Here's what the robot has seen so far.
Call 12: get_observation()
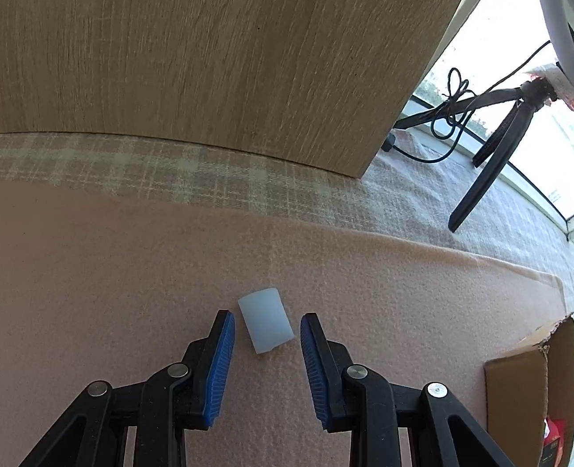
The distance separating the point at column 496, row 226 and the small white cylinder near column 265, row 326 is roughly 33.3cm.
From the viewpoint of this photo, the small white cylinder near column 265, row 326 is 12.4cm away.
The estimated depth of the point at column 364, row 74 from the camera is 14.3cm.
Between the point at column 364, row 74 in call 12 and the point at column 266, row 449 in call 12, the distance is 21.4cm.
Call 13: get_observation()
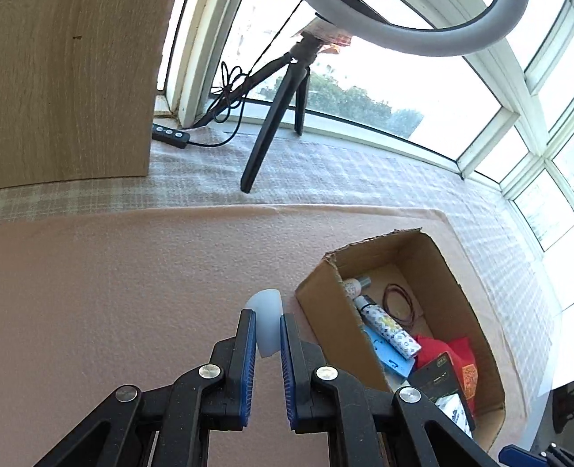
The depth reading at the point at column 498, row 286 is 47.1cm.
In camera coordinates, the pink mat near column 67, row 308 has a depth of 14.8cm.
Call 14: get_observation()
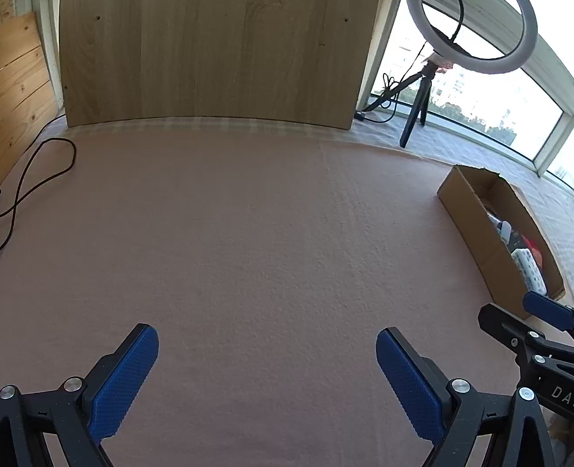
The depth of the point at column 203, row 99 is 41.3cm.
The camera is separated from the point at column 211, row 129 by 41.2cm.
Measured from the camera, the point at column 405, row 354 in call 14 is 8.3cm away.
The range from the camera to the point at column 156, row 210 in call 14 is 29.0cm.
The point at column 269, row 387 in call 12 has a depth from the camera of 11.7cm.
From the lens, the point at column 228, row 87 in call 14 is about 40.7cm away.
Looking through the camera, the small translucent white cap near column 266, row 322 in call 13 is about 12.0cm away.
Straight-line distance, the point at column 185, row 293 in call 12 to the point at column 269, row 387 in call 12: 6.3cm.
